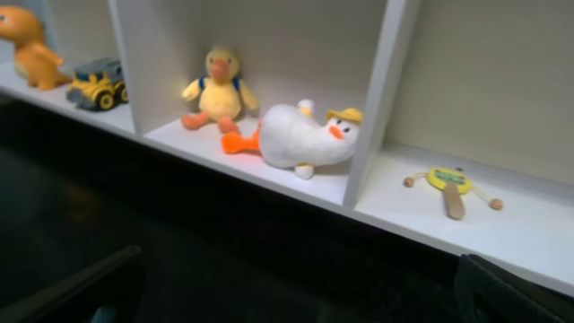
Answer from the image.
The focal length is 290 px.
* **measured fingertip distance to the wooden rattle at <445, 178>:** 332 mm
* **the yellow duck at <220, 86> lateral position vs fingertips:** 108 mm left
* **forward gap from fingertips along the tool axis to the yellow duck at <220, 86>:** 380 mm
